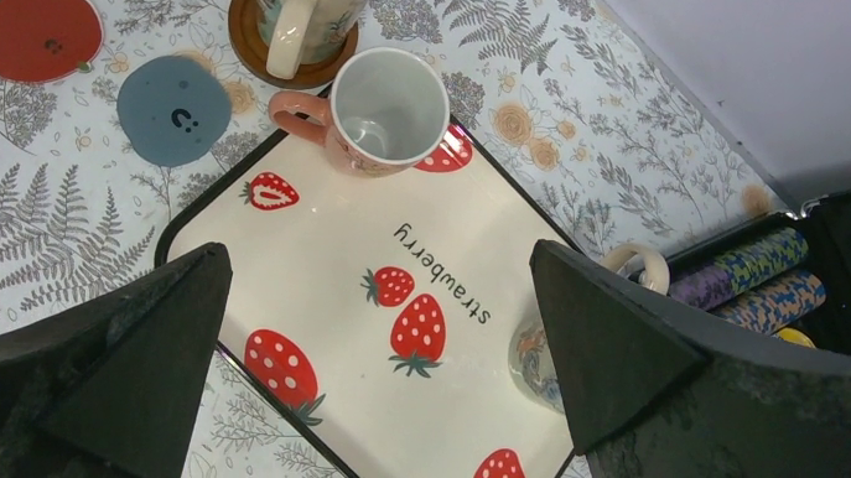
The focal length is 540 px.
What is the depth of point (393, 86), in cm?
40.0
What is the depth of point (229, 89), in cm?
43.5
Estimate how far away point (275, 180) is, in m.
0.425
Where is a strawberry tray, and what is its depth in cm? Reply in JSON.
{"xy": [383, 295], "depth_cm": 43.1}
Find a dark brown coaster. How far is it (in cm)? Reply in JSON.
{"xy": [317, 74], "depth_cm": 44.9}
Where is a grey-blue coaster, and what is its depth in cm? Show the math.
Location: (171, 107)
Edge pixels: (143, 66), (202, 155)
Size in pixels = √((202 - 143)² + (155 - 66)²) = 107 px
Real size ≈ 8.5 cm
Distance from the camera = focal length × real size / size in pixels = 540 × 8.5 / 107 = 42.9 cm
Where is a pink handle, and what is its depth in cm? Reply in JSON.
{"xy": [288, 103], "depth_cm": 35.7}
